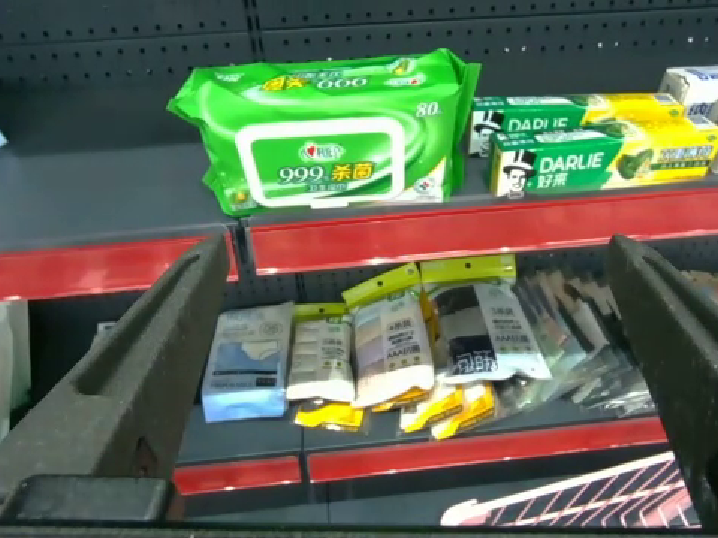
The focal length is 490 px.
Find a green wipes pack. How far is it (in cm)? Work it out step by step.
Location: (326, 135)
Edge pixels: (203, 143), (467, 123)
Size in pixels = sqrt((467 - 203)**2 + (143 - 123)**2) = 265 px
Real size ~ 19.9 cm
Distance = focal length * real size / size in pixels = 490 * 19.9 / 265 = 36.8 cm
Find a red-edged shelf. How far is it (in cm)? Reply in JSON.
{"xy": [80, 269], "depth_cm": 40.5}
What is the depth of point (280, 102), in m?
0.339
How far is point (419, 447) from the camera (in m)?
0.832
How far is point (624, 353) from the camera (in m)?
0.983
